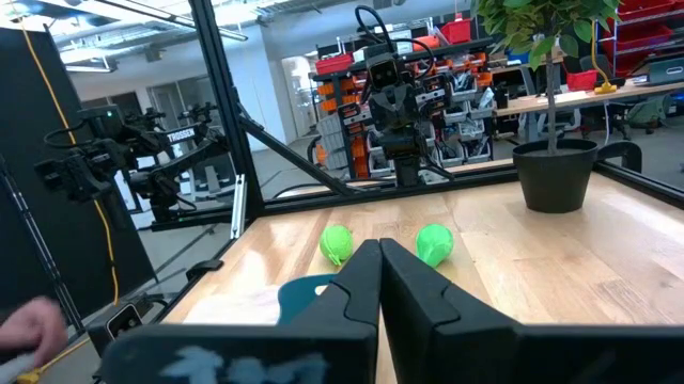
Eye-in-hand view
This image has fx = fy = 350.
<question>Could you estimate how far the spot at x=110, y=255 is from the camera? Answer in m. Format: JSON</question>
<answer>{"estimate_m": 2.22}</answer>
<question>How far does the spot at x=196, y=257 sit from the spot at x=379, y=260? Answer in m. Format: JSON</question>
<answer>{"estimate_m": 2.84}</answer>
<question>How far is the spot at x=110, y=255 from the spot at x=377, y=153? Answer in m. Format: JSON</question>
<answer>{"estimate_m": 1.93}</answer>
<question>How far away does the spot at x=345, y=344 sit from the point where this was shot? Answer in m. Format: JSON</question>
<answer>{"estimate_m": 0.03}</answer>
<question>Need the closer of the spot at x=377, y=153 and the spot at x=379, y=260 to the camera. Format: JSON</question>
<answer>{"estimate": "spot at x=379, y=260"}</answer>
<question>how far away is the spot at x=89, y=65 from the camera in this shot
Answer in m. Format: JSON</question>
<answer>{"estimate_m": 4.59}</answer>
